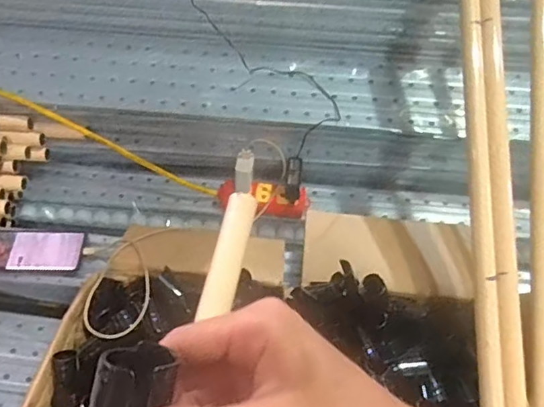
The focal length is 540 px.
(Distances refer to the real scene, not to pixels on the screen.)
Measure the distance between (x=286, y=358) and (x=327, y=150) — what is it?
76.0cm

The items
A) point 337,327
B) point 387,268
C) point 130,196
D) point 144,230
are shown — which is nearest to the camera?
point 337,327

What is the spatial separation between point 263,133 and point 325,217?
20.9 cm

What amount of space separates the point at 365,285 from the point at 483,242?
6.37 inches

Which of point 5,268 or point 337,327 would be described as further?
point 5,268

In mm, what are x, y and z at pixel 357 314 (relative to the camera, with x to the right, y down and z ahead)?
(117, 152, 735)

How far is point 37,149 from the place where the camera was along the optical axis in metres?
0.96

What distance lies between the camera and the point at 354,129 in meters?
0.91

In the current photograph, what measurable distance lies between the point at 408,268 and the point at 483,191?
17.8cm

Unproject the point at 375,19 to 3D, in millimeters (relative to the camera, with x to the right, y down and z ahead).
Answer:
(176, -313, 908)

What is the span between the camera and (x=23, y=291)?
87.6 centimetres

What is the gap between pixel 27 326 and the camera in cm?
87.4

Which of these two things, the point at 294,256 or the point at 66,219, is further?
the point at 66,219

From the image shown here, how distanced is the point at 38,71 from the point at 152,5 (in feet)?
0.76

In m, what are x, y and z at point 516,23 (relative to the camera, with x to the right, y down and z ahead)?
(0.403, -0.296, 0.883)

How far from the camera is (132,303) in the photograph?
0.75 m

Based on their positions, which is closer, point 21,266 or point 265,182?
point 21,266

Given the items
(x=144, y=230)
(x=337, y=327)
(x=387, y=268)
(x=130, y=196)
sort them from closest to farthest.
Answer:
(x=337, y=327)
(x=387, y=268)
(x=144, y=230)
(x=130, y=196)

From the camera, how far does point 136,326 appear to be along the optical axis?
2.357ft

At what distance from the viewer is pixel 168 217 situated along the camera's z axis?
1016 mm

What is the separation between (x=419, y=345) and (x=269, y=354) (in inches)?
20.77

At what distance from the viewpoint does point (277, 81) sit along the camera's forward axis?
3.091 feet

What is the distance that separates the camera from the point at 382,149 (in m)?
0.95
